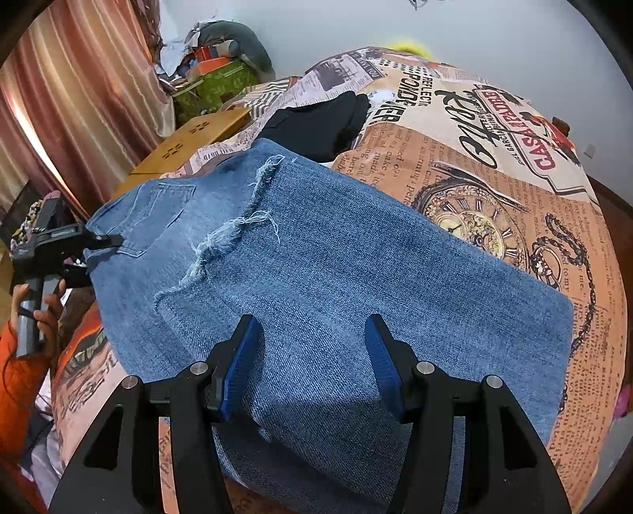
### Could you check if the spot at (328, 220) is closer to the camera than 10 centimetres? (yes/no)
No.

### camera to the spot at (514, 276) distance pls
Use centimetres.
10.8 centimetres.

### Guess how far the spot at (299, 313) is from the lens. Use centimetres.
12.5 centimetres.

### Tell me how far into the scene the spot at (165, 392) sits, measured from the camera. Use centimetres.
6.5 centimetres.

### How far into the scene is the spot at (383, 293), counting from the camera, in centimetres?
12.5 centimetres.

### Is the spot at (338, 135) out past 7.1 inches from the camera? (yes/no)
Yes.

